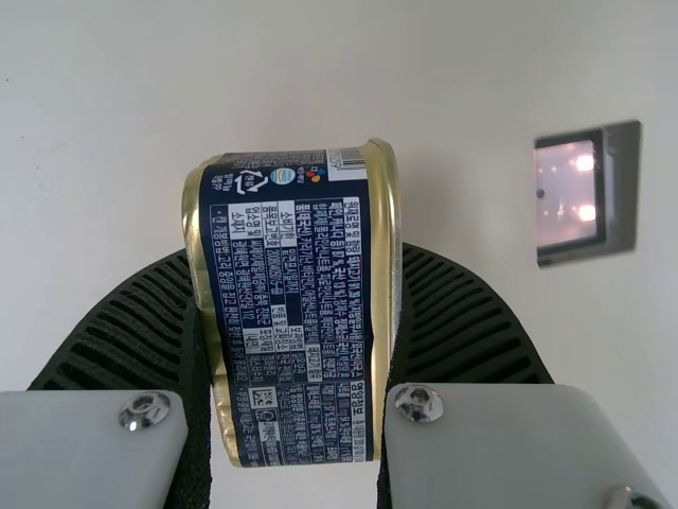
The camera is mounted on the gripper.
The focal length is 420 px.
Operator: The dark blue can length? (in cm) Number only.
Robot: 7.9
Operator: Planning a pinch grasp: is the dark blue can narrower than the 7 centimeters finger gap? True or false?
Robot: true
